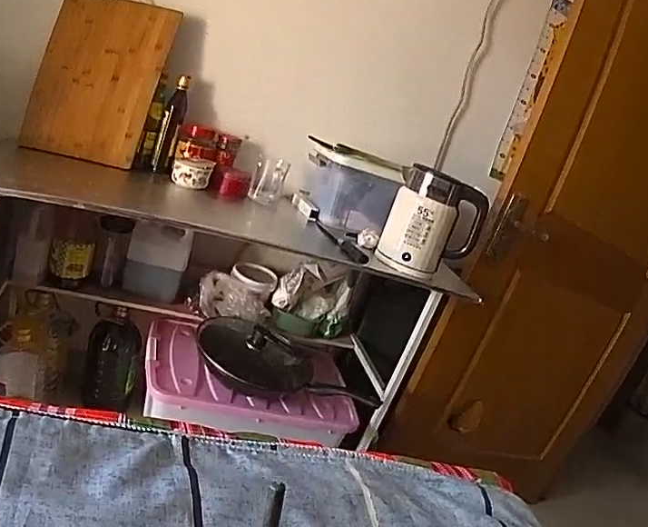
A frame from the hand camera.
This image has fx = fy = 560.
Seen from the camera, point (254, 296) lies at a depth of 5.0 ft.
Seen from the camera, point (6, 134) lies at a depth of 4.3 ft.
Seen from the camera, point (105, 202) lies at a depth of 3.5 ft.
Seen from the camera, point (530, 376) lies at a depth of 5.3 ft.
Seen from the camera, point (52, 159) lies at a depth of 4.2 ft.
